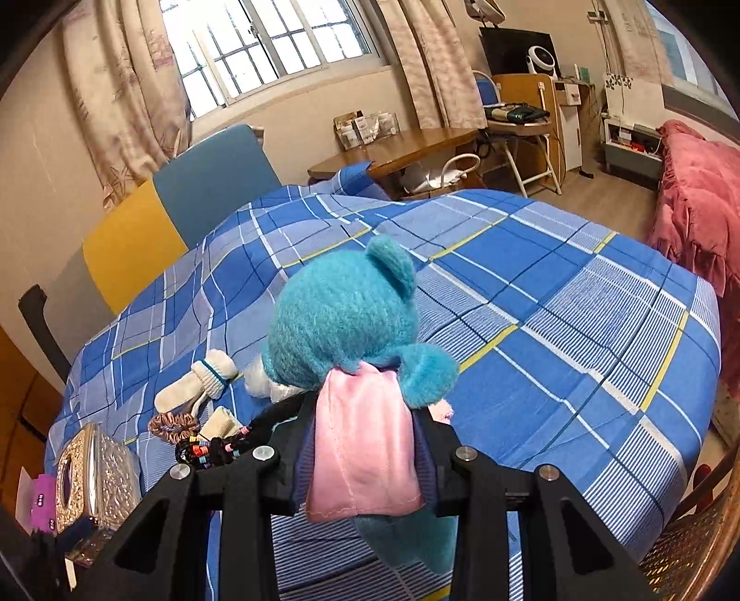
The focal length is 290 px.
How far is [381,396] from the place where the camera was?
93 millimetres

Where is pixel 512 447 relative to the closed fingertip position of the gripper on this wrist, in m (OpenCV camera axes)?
(0.109, 0.056, 0.047)

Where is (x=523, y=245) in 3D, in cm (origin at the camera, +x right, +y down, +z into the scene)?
(21.6, -10.5, 33.2)

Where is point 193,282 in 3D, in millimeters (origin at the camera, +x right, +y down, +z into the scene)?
(-419, -99, 606)

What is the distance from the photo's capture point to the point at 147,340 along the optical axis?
0.543 meters

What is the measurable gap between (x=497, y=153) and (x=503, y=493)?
1.748 meters

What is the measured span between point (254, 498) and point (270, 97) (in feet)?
4.633

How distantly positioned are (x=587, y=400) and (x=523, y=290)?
0.148 meters

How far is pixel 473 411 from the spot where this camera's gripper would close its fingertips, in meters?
0.125

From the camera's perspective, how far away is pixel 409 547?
9.0 centimetres

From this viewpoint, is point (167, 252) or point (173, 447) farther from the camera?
point (167, 252)

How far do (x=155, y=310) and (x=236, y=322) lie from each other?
401mm

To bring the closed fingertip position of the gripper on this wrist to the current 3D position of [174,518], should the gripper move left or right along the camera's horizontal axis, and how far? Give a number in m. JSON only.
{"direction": "left", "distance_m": 0.045}

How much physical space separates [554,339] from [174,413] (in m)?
0.430

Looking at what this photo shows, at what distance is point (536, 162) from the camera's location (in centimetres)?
131.2

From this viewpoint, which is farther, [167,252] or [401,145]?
[401,145]

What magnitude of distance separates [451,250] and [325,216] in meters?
0.346

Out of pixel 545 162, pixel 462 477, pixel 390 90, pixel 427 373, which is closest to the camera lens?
pixel 462 477

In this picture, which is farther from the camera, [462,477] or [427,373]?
[427,373]

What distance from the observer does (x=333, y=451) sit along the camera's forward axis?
86 millimetres

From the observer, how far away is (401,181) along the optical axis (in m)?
0.916

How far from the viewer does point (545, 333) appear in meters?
0.233

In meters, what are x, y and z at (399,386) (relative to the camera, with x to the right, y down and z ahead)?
(0.012, 0.022, 0.097)

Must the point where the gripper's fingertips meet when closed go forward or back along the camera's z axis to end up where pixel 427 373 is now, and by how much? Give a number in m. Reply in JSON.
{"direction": "back", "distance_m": 0.031}

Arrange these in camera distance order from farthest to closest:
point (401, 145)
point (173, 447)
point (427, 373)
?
point (401, 145) → point (173, 447) → point (427, 373)

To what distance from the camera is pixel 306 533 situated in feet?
0.581

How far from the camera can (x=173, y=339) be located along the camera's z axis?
1.768 ft
